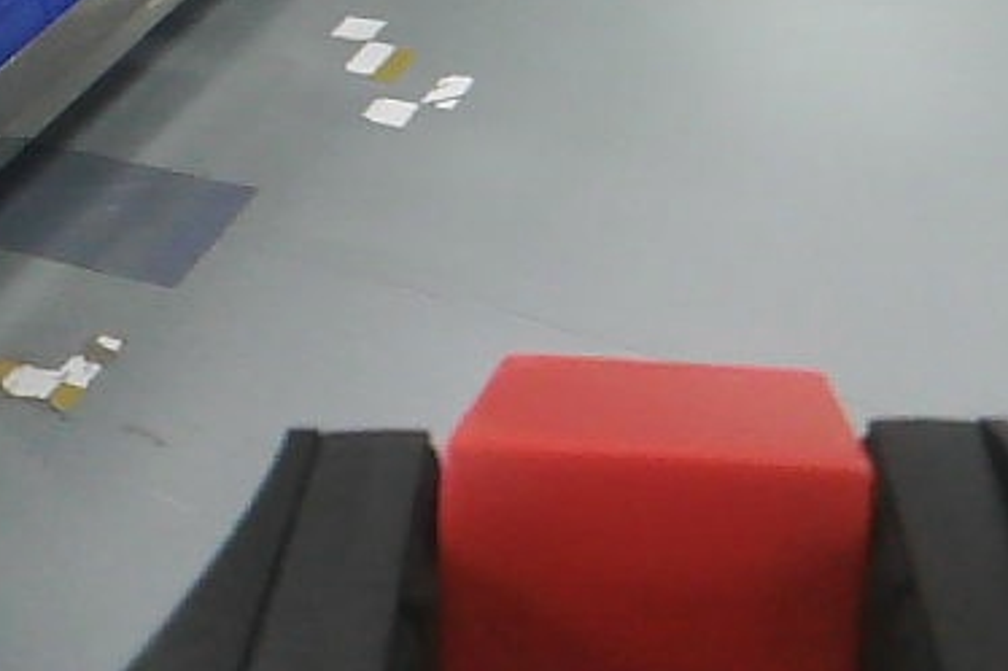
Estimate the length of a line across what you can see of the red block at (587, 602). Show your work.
Actual size ~ 3.3 cm
Edge pixels: (440, 598), (860, 612)
Size in the image = sqrt((860 - 440)**2 + (612 - 598)**2) = 420 px
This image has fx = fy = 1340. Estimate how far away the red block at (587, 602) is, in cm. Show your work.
Depth = focal length * actual size / size in the image = 1340 * 3.3 / 420 = 10.5 cm
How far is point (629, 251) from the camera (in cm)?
144.9
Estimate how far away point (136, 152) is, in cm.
174.9
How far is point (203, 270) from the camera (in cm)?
154.5
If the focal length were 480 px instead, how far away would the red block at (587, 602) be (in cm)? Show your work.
Depth = focal length * actual size / size in the image = 480 * 3.3 / 420 = 3.8 cm
